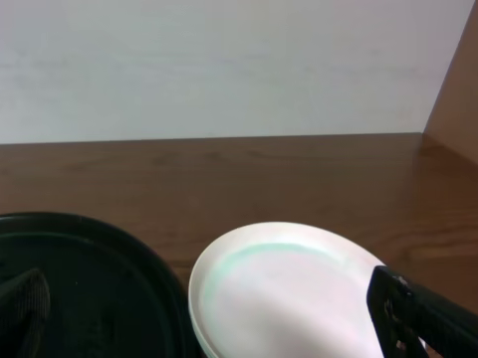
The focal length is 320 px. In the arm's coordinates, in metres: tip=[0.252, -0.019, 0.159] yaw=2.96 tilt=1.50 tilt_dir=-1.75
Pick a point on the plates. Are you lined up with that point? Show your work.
Plates: pixel (286, 288)
Spot straight below the gripper: below the image
Error right in the image ≈ 0.078 m
Error up in the image ≈ 0.157 m
Image right, in the arm's axes = (cos(yaw), sin(yaw)) = (cos(2.96), sin(2.96)) = (-0.984, 0.181)
Image up, in the arm's axes = (-sin(yaw), cos(yaw)) = (-0.181, -0.984)
Move = error right × image right + error up × image up = 0.078 × (-0.984, 0.181) + 0.157 × (-0.181, -0.984) = (-0.105, -0.140) m
New position = tip + move = (0.252, -0.019) + (-0.105, -0.140) = (0.147, -0.159) m
Length of the move = √((-0.105)² + (-0.140)²) = 0.175 m
Lined up (within 0.02 m)? 0.175 ≥ 0.02, so no
